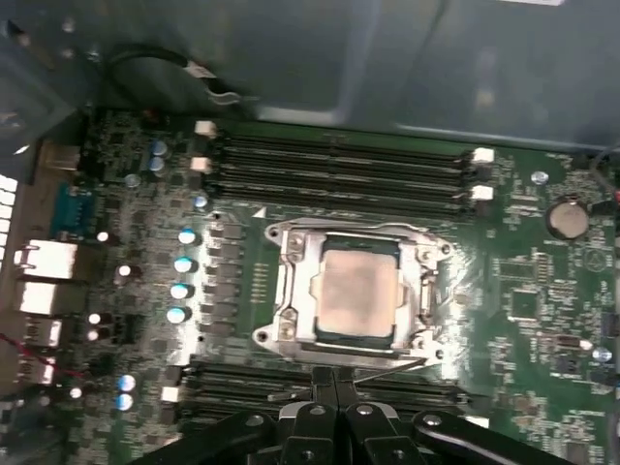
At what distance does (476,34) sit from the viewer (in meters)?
0.14

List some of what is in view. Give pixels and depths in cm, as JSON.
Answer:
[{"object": "cpu cover", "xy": [293, 295], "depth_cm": 20.1}, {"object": "thin metal locking lever", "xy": [401, 368], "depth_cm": 19.9}]

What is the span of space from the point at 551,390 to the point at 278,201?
0.18m

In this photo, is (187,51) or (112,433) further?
(112,433)

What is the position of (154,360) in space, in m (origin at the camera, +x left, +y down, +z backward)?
(0.080, 0.065, -0.200)

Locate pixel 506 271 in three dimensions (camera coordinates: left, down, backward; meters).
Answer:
(-0.109, 0.019, -0.209)

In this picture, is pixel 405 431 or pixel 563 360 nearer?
pixel 405 431

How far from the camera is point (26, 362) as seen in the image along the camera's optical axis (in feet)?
0.60

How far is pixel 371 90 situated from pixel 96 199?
6.20 inches

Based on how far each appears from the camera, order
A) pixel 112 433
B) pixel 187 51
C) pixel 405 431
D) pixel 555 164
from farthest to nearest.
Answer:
1. pixel 555 164
2. pixel 112 433
3. pixel 187 51
4. pixel 405 431

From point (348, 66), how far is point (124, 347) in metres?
0.18

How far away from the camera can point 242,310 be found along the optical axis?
20.4 centimetres

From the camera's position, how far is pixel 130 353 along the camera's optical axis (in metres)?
0.20

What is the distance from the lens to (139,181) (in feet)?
0.70

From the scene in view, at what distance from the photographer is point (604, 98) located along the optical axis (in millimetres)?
166

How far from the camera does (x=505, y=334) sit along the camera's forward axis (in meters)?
0.20

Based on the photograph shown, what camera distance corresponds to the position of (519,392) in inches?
7.90

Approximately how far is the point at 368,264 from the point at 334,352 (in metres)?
0.05
